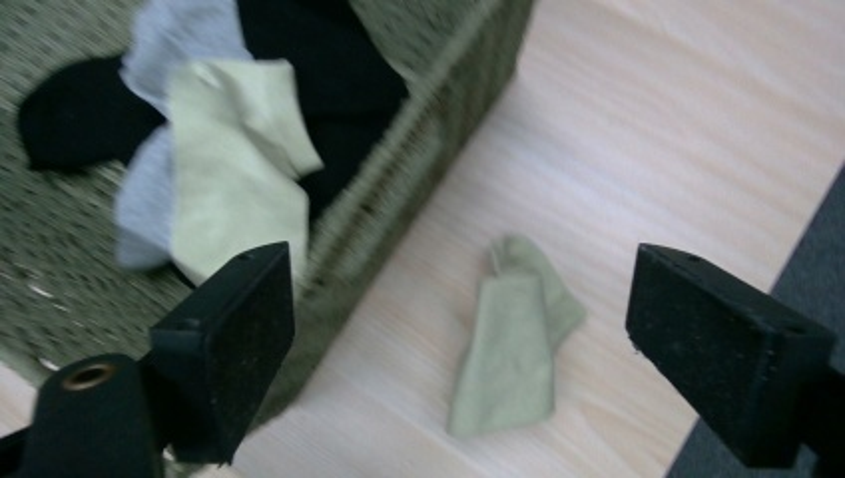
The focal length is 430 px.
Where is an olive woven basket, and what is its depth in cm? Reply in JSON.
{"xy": [465, 34], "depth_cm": 15.3}
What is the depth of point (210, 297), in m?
0.072
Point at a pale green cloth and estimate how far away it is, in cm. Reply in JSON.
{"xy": [244, 154], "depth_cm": 24.1}
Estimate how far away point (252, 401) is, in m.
0.077
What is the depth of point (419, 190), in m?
0.221
